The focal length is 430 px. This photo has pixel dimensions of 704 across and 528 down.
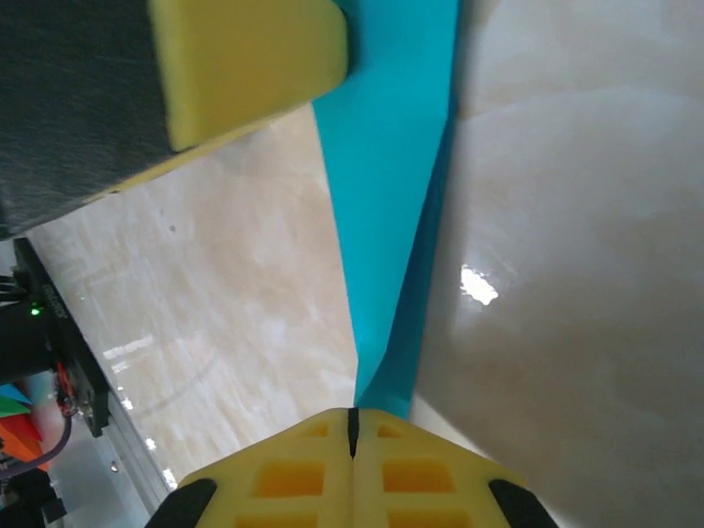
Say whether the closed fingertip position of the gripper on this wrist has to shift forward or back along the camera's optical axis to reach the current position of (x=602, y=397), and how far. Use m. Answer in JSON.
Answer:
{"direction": "back", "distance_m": 0.020}

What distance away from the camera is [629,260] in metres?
0.065

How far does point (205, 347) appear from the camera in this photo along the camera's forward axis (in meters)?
0.180

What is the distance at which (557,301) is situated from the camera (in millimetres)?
75

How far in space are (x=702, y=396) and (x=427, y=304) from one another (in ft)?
0.159

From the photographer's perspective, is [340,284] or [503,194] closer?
[503,194]

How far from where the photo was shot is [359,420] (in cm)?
8.3

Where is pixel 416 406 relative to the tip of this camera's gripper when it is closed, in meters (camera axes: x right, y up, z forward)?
(0.015, 0.002, 0.011)

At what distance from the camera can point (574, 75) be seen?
6.5 cm

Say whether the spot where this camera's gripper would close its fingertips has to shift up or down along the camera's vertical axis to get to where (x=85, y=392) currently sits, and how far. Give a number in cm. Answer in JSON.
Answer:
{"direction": "down", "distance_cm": 6.1}

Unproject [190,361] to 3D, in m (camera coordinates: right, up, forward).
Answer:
(-0.073, -0.042, 0.194)

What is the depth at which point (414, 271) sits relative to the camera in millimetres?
93

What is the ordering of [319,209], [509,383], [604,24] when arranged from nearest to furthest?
[604,24] < [509,383] < [319,209]

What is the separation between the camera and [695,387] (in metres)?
0.063

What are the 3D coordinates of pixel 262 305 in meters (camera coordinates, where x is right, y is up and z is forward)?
(-0.029, -0.012, 0.141)

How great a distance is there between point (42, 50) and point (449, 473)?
88 mm

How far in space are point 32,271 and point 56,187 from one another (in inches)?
15.19

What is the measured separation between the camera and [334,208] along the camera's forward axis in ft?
0.341

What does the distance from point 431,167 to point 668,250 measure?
4.1 centimetres

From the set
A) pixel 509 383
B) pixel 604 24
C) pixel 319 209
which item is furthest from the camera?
pixel 319 209

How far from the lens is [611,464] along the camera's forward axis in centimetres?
7.4

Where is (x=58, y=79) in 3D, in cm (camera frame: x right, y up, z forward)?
(-4.4, 2.8, 6.4)

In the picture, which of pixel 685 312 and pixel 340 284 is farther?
pixel 340 284

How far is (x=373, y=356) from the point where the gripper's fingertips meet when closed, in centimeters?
1.9

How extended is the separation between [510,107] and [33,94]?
2.96 inches

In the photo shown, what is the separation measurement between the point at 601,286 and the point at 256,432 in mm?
137

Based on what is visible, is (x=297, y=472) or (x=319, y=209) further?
(x=319, y=209)
